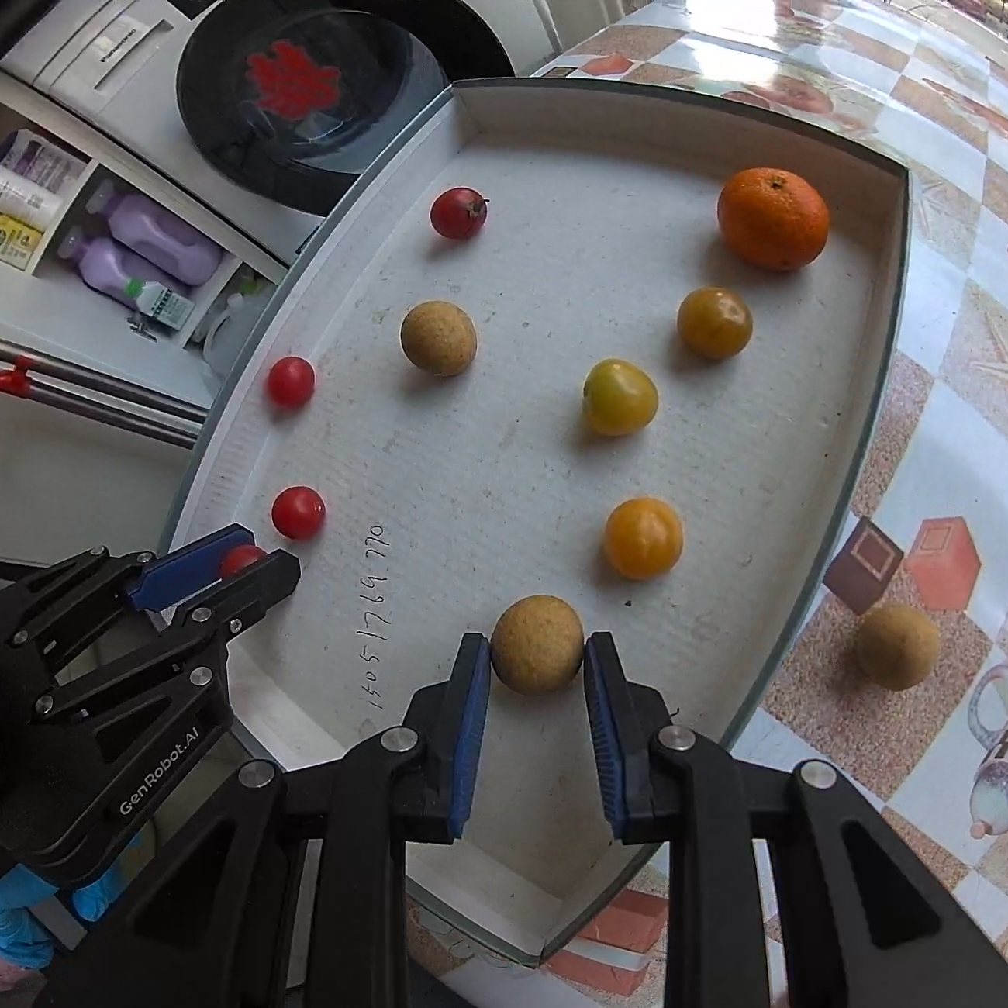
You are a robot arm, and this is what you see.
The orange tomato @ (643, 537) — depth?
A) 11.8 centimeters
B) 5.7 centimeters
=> A
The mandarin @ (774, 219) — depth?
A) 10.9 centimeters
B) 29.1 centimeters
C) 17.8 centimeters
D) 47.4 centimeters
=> A
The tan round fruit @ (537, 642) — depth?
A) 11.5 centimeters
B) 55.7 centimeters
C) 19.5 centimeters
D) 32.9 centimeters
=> A
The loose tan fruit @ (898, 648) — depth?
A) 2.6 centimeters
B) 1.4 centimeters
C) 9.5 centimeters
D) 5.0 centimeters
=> C
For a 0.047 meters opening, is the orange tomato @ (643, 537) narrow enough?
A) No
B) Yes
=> B
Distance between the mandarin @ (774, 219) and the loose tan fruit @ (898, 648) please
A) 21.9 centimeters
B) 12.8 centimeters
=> B
